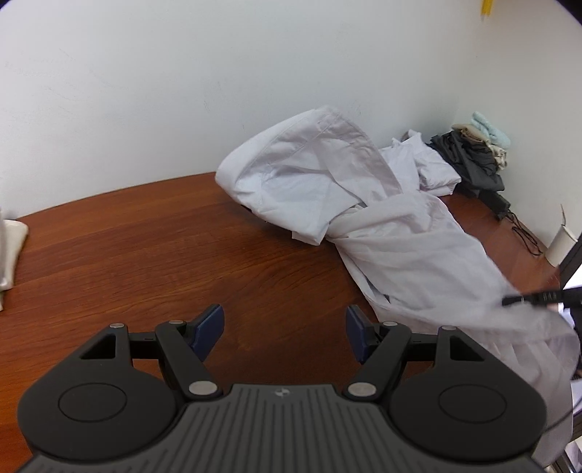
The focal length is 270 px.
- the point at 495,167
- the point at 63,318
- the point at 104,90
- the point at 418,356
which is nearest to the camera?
the point at 418,356

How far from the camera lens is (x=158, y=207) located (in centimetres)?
40.5

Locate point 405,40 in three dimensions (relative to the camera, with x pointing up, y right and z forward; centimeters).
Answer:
(52.1, 30.1, 50.2)

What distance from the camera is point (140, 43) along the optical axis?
0.917 ft

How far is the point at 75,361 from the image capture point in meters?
0.059

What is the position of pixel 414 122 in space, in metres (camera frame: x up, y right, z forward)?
(0.390, 0.403, 0.743)

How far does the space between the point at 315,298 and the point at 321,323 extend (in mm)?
36

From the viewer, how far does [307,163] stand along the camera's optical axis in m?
0.388

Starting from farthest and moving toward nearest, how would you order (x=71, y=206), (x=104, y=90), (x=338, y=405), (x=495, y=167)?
(x=495, y=167), (x=71, y=206), (x=104, y=90), (x=338, y=405)

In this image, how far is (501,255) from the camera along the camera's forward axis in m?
0.520

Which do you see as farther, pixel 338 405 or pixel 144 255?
pixel 144 255

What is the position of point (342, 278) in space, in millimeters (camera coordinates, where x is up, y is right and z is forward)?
(-45, 75, 364)

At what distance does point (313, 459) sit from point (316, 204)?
1.176ft

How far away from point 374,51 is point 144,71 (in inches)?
19.48

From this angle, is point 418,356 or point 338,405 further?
point 418,356

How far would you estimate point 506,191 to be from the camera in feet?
2.661

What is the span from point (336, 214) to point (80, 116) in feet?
1.403

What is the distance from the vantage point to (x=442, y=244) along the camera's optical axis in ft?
0.997

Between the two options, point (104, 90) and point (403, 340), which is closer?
point (403, 340)

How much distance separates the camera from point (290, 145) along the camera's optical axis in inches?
14.35

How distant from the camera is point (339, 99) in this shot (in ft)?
1.816

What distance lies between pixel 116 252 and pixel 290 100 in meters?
0.421

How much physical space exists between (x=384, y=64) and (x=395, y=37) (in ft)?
0.273
